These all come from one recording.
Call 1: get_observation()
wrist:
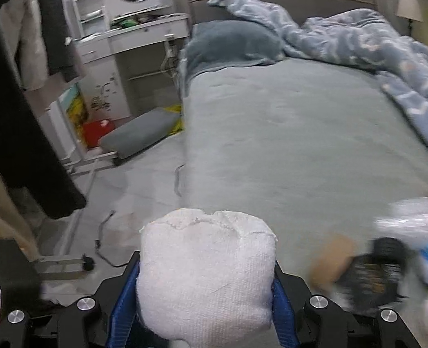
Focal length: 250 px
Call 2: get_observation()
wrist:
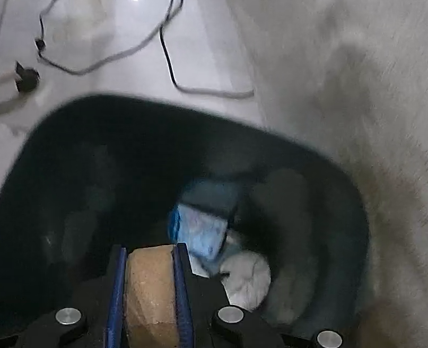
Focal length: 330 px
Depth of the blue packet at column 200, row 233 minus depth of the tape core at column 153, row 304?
roughly 312 mm
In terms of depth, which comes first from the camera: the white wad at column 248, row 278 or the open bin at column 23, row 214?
the open bin
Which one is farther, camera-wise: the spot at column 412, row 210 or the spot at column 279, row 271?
the spot at column 279, row 271
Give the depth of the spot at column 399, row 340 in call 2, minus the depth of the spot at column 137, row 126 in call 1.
-1259 mm
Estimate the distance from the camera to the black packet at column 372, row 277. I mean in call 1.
roughly 165 mm
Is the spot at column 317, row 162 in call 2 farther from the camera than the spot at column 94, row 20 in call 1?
no
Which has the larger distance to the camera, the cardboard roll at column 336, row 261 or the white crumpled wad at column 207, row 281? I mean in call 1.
the cardboard roll
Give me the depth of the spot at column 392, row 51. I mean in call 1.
roughly 516 mm
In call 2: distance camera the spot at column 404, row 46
roughly 102 mm
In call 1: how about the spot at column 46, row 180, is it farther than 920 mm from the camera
no
